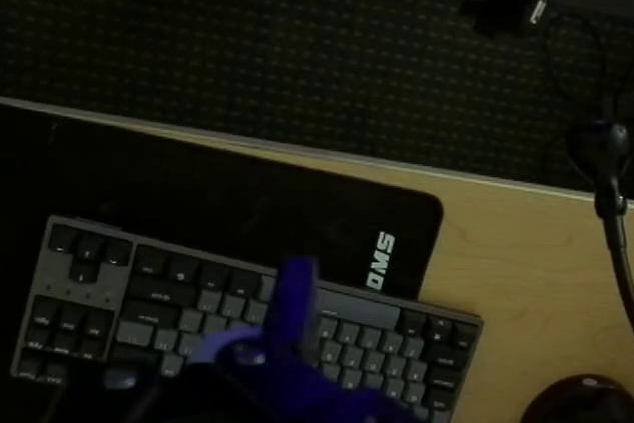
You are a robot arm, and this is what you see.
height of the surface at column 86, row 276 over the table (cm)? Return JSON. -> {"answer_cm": 2.1}
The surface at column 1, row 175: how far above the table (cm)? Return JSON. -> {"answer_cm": 0.0}
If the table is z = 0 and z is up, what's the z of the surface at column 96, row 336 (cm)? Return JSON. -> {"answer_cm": 2.9}
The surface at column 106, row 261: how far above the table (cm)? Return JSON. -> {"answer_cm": 2.0}
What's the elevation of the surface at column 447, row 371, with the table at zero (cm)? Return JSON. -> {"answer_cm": 2.5}
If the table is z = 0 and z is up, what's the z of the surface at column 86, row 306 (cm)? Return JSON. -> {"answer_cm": 2.4}
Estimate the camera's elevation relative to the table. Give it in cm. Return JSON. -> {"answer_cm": 56.7}
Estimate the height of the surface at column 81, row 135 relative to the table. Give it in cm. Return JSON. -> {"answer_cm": 0.0}
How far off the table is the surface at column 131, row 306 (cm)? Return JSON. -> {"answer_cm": 2.5}
